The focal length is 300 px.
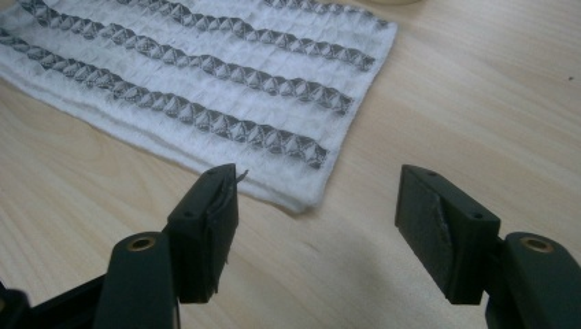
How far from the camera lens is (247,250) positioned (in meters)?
0.13

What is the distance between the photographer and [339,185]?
145 millimetres

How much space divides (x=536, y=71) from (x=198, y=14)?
219 millimetres

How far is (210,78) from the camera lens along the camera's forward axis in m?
0.18

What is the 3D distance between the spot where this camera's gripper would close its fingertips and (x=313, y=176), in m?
0.03

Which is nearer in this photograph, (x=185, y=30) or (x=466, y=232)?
(x=466, y=232)

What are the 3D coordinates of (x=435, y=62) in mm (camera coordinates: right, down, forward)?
(89, -63, 182)

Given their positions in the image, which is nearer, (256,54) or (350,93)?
(350,93)

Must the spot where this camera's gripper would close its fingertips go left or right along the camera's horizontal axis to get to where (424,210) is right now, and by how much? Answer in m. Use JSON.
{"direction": "right", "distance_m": 0.029}

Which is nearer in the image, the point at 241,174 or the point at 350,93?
the point at 241,174

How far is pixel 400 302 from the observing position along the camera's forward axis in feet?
0.39

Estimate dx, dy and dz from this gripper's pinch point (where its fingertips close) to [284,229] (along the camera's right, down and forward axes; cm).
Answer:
(-1.1, 2.3, 2.3)

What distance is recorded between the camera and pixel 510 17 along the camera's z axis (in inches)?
7.83

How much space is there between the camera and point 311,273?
12.5cm

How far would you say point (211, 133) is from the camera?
158 mm

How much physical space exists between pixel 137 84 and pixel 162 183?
0.229 feet

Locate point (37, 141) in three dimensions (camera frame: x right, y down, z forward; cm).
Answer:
(-14.1, -1.3, 16.6)

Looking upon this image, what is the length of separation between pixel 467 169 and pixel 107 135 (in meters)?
0.19

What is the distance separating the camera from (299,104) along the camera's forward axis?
163 mm

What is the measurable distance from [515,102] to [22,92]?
294 mm

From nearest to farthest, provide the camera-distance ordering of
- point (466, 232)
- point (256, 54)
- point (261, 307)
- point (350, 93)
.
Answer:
point (466, 232) → point (261, 307) → point (350, 93) → point (256, 54)

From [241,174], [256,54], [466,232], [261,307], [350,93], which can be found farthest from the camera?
[256,54]

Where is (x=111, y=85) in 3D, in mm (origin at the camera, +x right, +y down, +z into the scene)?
(-107, -47, 178)

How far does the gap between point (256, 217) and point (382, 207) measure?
5.9 cm

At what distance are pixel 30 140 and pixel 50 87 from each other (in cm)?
3.9

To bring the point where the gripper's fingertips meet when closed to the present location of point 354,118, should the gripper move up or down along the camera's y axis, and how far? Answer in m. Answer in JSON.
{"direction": "up", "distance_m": 0.032}

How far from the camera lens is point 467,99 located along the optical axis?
0.548 feet
